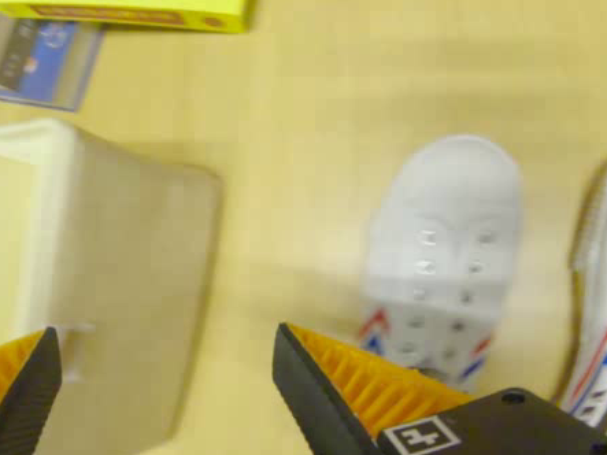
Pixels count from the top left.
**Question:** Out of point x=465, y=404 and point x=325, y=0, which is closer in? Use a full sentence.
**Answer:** Of point x=465, y=404 and point x=325, y=0, the camera is closer to point x=465, y=404.

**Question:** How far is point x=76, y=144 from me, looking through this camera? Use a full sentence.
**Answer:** From the viewpoint of this photo, point x=76, y=144 is 17.9 cm away.

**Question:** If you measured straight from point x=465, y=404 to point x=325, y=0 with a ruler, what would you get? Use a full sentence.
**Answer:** The segment joining point x=465, y=404 and point x=325, y=0 has a length of 34.5 cm.

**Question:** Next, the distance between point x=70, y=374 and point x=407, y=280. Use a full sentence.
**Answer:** distance from point x=70, y=374 to point x=407, y=280 is roughly 20.8 cm

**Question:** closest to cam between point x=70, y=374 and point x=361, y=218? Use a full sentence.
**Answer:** Point x=70, y=374 and point x=361, y=218 differ in depth, and the closer of them is point x=70, y=374.

